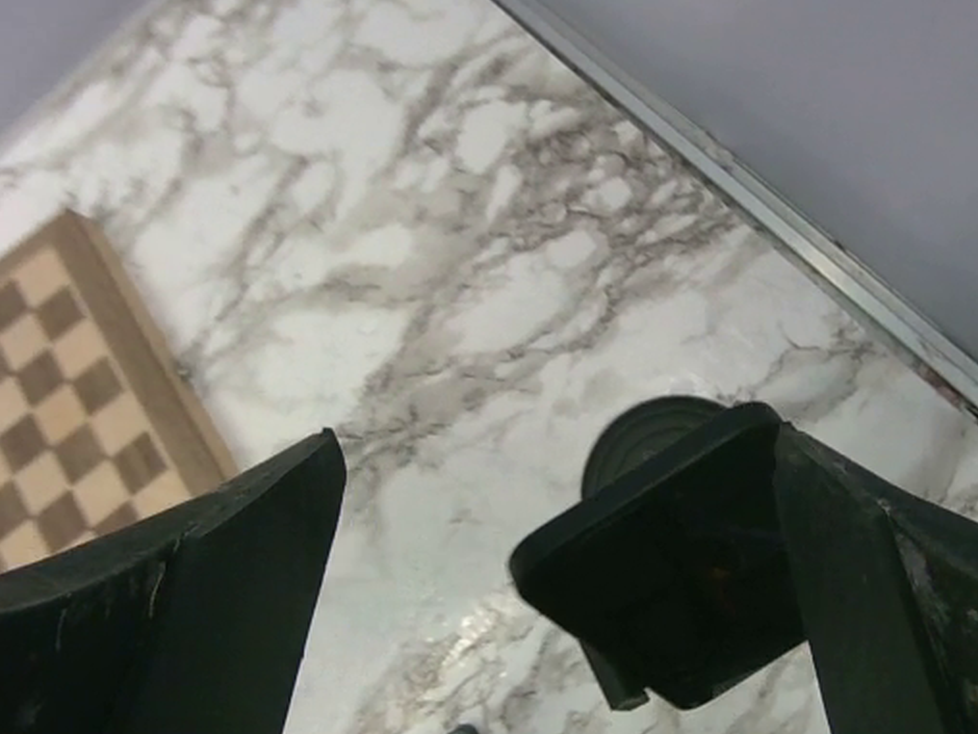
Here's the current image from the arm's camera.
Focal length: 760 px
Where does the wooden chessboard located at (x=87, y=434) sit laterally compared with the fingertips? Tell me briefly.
307 mm to the left, more or less.
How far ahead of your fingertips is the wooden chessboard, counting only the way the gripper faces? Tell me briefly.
Looks like 185 mm.
